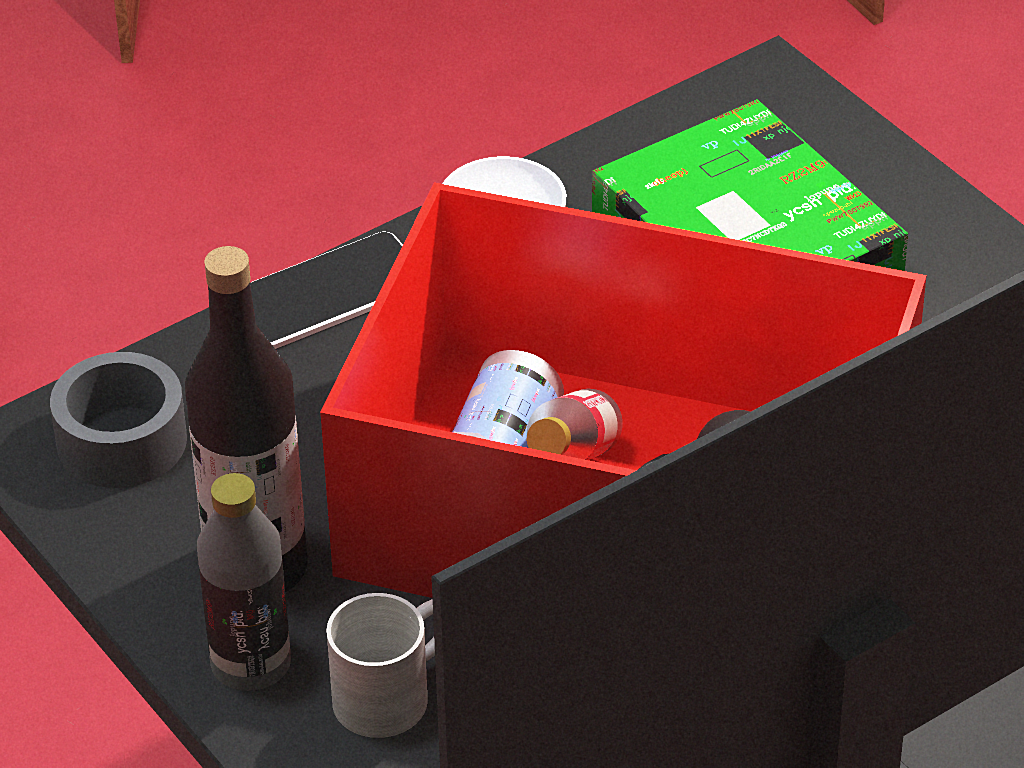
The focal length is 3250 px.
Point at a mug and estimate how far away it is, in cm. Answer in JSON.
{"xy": [379, 663], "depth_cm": 224.4}
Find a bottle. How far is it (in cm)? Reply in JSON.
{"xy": [245, 410], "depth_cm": 226.1}
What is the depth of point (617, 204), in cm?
263.1
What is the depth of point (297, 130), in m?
3.999
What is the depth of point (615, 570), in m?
1.816
